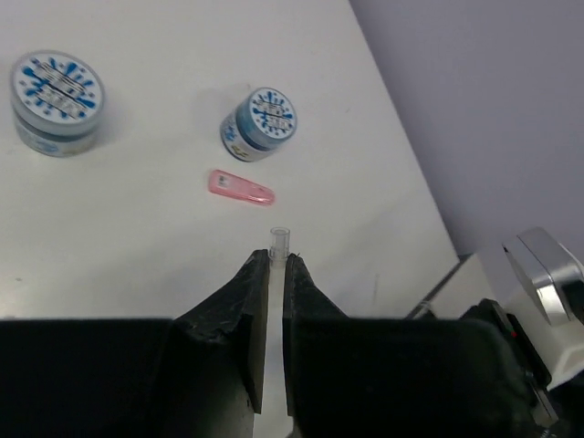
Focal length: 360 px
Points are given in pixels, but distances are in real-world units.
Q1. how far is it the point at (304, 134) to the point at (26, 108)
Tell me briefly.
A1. 32.8 cm

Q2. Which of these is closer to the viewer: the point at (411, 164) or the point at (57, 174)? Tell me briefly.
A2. I'd say the point at (57, 174).

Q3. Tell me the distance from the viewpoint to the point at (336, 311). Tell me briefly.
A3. The depth is 8.8 cm.

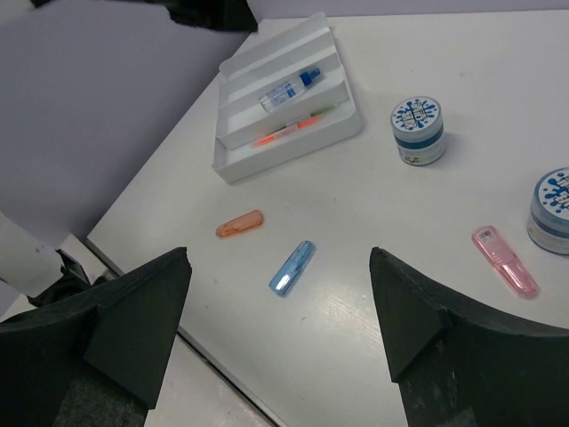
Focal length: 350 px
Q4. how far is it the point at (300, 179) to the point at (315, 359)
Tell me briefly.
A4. 27.8 cm

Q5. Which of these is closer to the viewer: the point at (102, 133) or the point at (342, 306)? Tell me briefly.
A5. I'd say the point at (342, 306).

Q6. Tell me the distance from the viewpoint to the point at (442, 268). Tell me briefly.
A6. The depth is 40.5 cm.

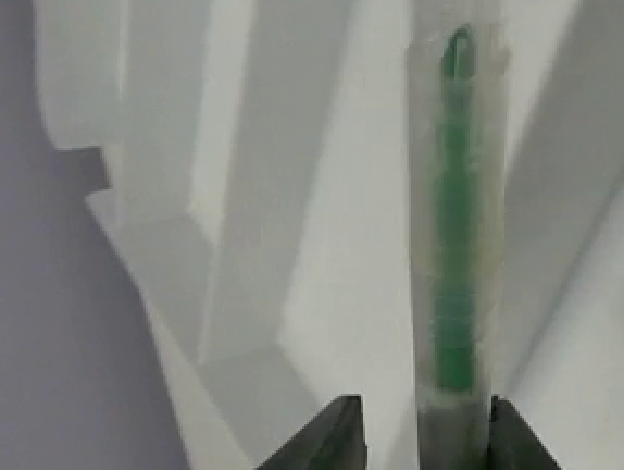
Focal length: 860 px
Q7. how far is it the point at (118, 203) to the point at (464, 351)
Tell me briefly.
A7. 26.7 cm

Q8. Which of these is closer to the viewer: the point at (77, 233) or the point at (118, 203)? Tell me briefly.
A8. I'd say the point at (118, 203).

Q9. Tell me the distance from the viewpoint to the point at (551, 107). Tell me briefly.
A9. The depth is 14.5 cm.

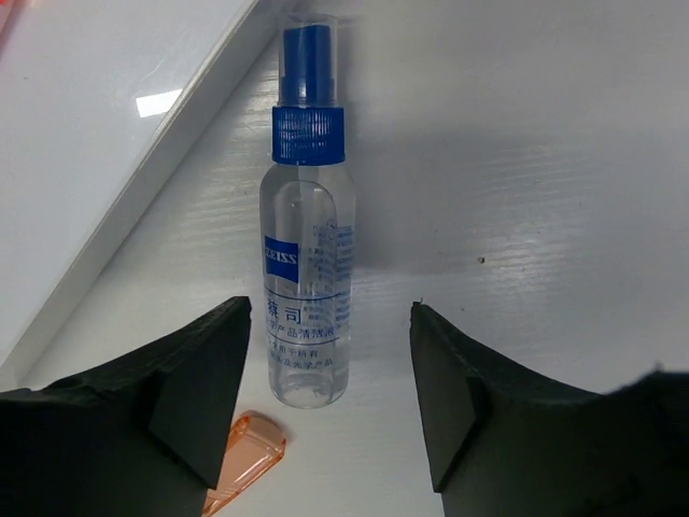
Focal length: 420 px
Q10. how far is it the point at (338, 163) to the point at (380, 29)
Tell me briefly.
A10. 4.5 cm

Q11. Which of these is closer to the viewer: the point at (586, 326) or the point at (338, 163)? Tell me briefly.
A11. I'd say the point at (338, 163).

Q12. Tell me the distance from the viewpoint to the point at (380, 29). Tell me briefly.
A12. The depth is 13.3 cm.

